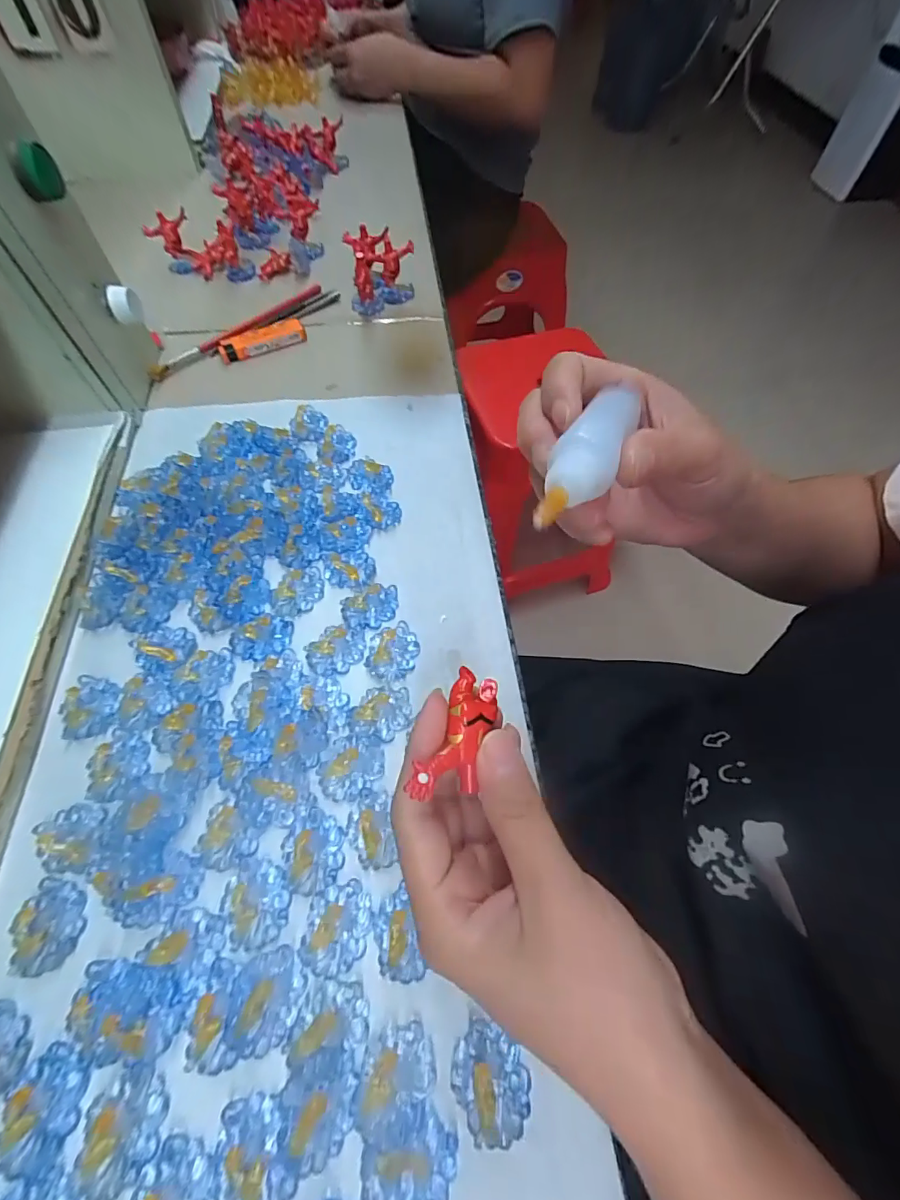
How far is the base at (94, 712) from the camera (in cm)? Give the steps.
Edges: (88, 676), (88, 738)
Actual size: about 3.5 cm
Apparent size = 738 - 676 = 62 px
Focal length: about 470 px
Distance = focal length * actual size / apparent size = 470 * 3.5 / 62 = 26.5 cm
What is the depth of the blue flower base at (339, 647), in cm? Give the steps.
Edges: (306, 649), (365, 649)
Actual size: about 3.6 cm
Apparent size = 365 - 306 = 59 px
Distance = focal length * actual size / apparent size = 470 * 3.6 / 59 = 28.7 cm
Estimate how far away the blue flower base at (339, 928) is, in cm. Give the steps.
Edges: (352, 878), (326, 978)
Actual size: about 4.9 cm
Apparent size = sqrt((352 - 326)^2 + (978 - 878)^2) = 103 px
Distance = focal length * actual size / apparent size = 470 * 4.9 / 103 = 22.4 cm
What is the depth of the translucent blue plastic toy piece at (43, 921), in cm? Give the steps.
Edges: (70, 880), (22, 977)
Actual size: about 5.0 cm
Apparent size = sqrt((70 - 22)^2 + (977 - 880)^2) = 108 px
Distance = focal length * actual size / apparent size = 470 * 5.0 / 108 = 21.8 cm
